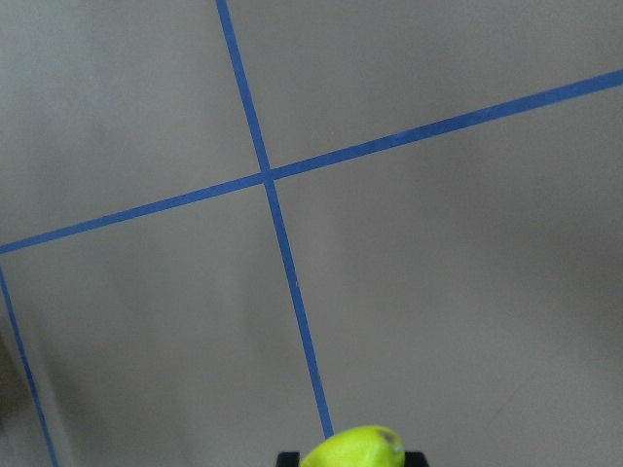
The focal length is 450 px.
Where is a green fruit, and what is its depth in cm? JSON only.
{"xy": [362, 447], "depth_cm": 14.3}
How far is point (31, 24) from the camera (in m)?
0.485
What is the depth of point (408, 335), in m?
0.386
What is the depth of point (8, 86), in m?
0.512
